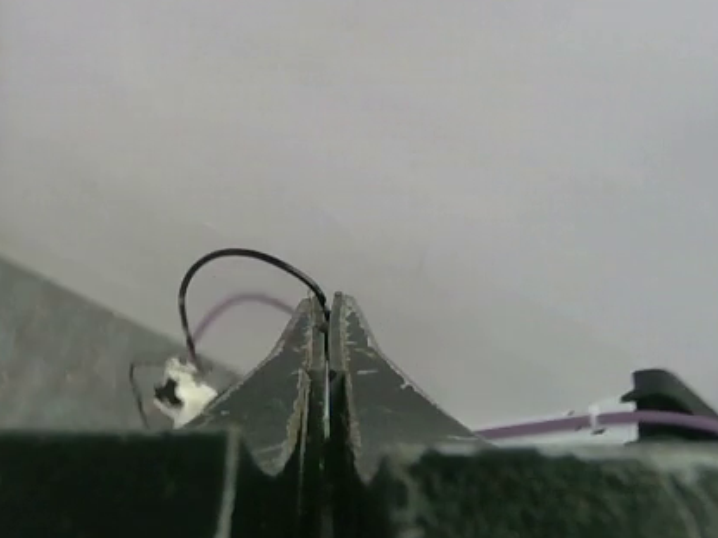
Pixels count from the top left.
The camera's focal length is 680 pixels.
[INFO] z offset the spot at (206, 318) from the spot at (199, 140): 142 mm
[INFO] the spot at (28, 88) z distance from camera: 808 mm
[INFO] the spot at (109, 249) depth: 908 mm
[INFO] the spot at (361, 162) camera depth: 737 mm
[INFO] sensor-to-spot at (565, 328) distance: 776 mm
